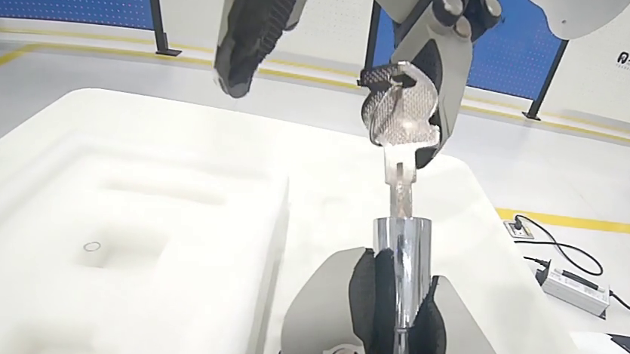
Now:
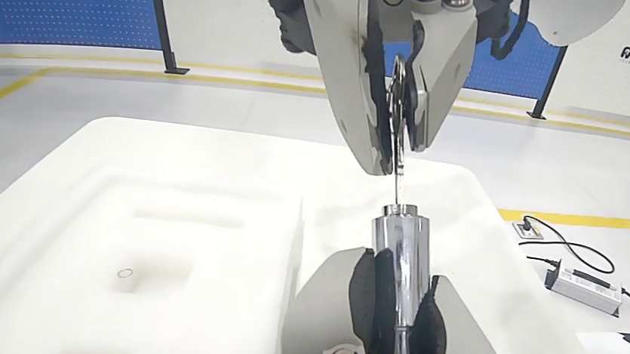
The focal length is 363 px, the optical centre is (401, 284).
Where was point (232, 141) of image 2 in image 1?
[219, 119]
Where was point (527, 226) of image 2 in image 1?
[518, 226]
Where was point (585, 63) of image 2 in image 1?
[581, 65]
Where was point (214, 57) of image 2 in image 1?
[209, 41]
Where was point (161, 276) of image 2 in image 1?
[132, 252]
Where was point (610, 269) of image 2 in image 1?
[598, 271]
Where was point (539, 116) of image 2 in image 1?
[534, 117]
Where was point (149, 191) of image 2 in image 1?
[126, 163]
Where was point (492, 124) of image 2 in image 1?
[487, 122]
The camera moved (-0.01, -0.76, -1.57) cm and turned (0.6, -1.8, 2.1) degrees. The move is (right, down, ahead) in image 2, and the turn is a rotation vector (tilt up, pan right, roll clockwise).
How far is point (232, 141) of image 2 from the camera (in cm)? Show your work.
Match in image 1: (219, 119)
Lens distortion: small
Corrected for the turn = (219, 119) rotated by (-0.6, 1.8, -2.1) degrees = (228, 132)
Shift in y = 132 - 141 = -9 px, too small to triangulate
Depth by eye ≈ 53.2 cm
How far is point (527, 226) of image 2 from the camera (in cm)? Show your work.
Match in image 1: (518, 226)
Lens distortion: small
Corrected for the turn = (518, 226) rotated by (-0.6, 1.8, -2.1) degrees = (528, 225)
Shift in x = 528 - 527 = 1 px, too small to triangulate
Depth by eye ≈ 168.2 cm
